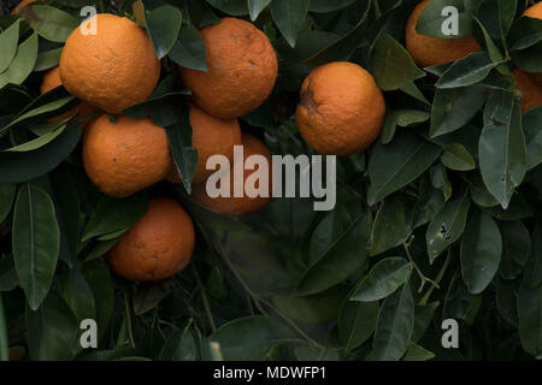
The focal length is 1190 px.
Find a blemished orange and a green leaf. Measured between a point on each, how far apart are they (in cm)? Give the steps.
Blemished orange: pixel (233, 70), depth ≈ 88.3 cm
Green leaf: pixel (35, 242), depth ≈ 87.3 cm
Difference across the image ≈ 19.3 cm
Depth difference = 88.3 - 87.3 = 1.0 cm
Straight-line distance = √(difference across the image² + depth difference²) = √(19.3² + 1.0²) = 19.3 cm
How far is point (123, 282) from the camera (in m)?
0.98
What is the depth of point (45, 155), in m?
0.88
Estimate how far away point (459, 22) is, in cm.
89.9
